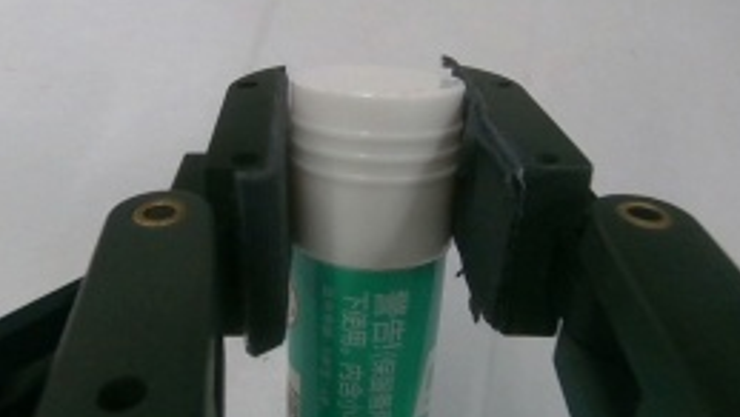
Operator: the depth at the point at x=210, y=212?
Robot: 0.079 meters
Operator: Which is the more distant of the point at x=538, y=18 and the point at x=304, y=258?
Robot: The point at x=538, y=18
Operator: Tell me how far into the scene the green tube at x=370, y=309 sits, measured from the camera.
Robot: 0.098 meters
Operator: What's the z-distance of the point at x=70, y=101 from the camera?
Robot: 0.198 meters
